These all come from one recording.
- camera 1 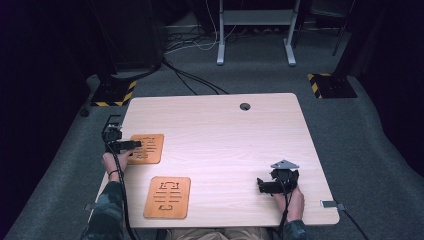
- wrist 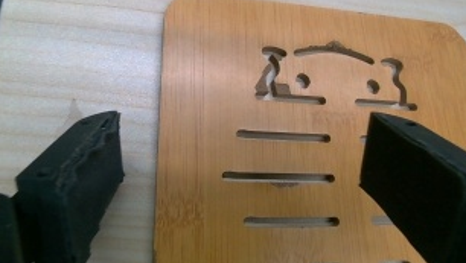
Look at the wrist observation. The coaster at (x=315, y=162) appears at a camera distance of 13 centimetres.
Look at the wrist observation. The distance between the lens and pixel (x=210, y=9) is 13 centimetres.
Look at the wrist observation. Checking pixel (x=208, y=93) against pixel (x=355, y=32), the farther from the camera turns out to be pixel (x=355, y=32).
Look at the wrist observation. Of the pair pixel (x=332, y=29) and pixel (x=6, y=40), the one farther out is pixel (x=332, y=29).
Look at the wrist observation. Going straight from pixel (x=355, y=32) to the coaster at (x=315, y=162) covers 6 centimetres.
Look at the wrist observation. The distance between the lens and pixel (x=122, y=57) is 12 centimetres.
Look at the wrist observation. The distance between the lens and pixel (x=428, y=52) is 16 centimetres.
